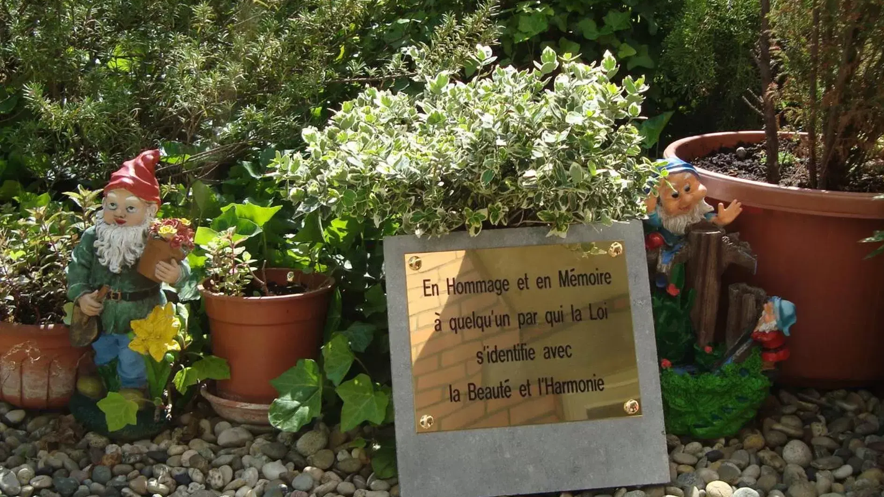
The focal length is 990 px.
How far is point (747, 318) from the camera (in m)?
3.145
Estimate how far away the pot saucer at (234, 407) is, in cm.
317.0
